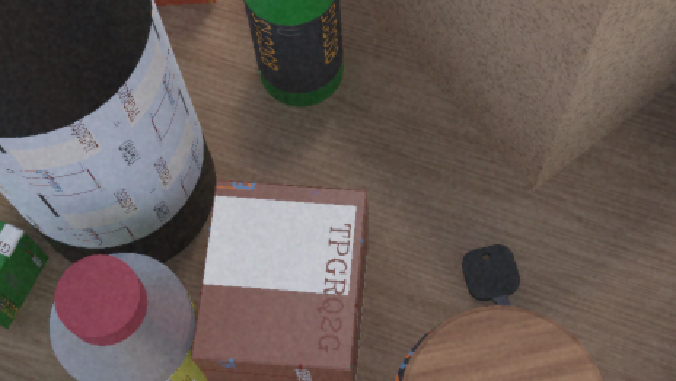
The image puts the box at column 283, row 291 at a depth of 40.6 centimeters.
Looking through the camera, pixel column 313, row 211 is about 41.8 centimeters away.
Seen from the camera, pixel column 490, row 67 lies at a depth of 44.9 centimeters.
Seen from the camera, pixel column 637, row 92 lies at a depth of 47.5 centimeters.
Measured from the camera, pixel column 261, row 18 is 44.4 centimeters away.
